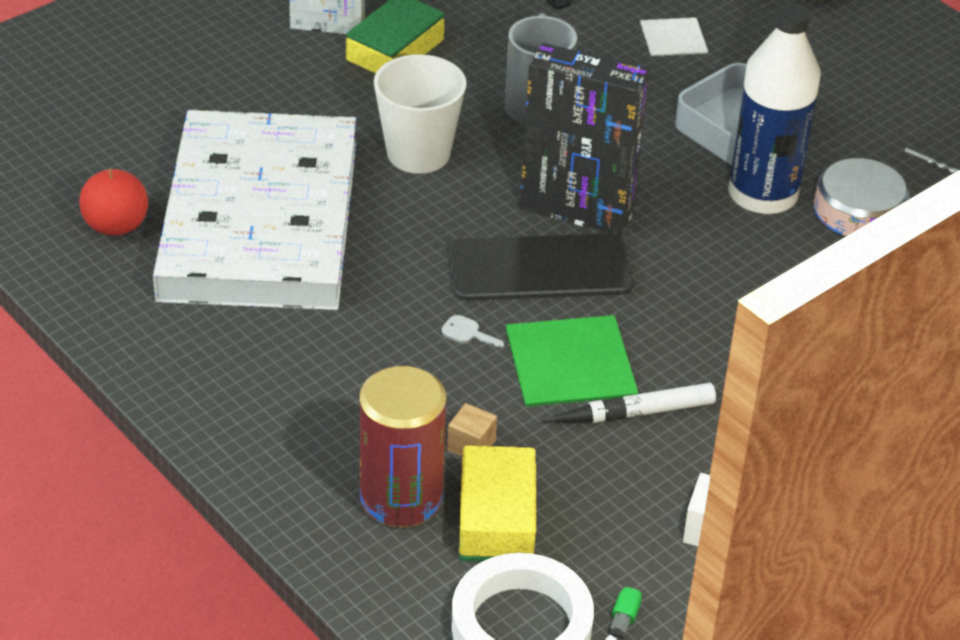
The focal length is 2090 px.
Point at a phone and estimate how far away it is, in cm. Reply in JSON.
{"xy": [539, 267], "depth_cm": 188.1}
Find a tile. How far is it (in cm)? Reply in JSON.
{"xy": [673, 36], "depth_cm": 215.7}
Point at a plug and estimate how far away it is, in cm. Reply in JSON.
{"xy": [625, 610], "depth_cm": 159.2}
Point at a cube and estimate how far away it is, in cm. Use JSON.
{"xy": [471, 429], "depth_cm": 170.2}
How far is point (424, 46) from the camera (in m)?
2.111
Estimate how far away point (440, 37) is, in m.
2.131
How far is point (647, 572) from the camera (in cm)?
163.7
